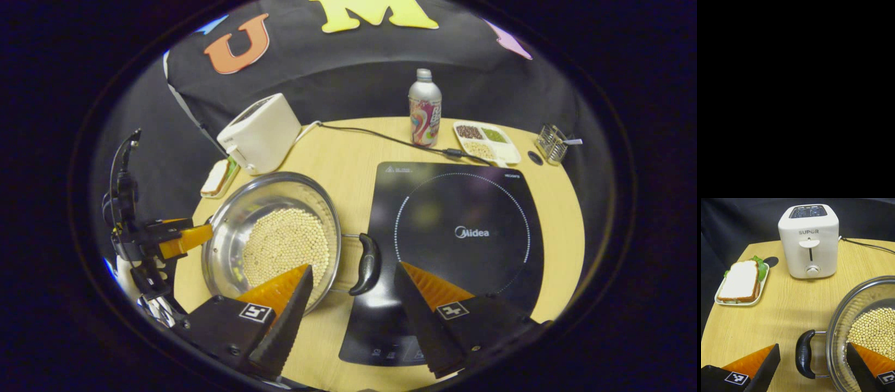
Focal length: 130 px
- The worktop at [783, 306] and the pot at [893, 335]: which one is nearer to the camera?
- the pot
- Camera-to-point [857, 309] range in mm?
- 213 millimetres
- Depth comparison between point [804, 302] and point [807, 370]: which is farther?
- point [804, 302]
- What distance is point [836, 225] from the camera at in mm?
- 213 millimetres
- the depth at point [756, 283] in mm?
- 301 millimetres
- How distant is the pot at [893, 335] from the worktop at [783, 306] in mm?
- 240 millimetres
